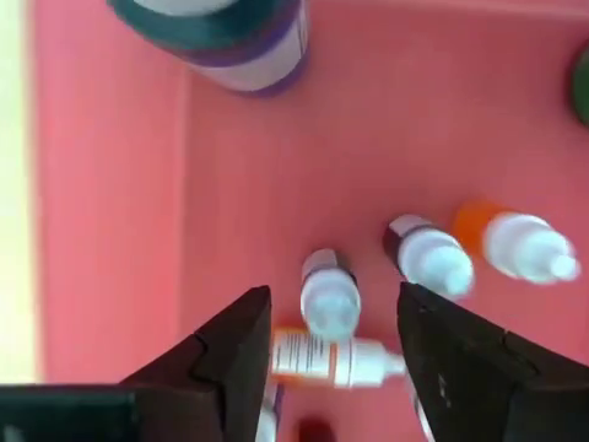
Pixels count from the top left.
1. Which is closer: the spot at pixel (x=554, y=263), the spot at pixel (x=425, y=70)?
spot at pixel (x=554, y=263)
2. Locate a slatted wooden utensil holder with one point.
Not in frame
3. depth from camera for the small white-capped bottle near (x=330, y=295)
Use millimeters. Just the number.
116
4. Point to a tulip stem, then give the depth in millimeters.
Tulip stem not visible
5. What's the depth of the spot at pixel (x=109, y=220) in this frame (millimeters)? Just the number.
150
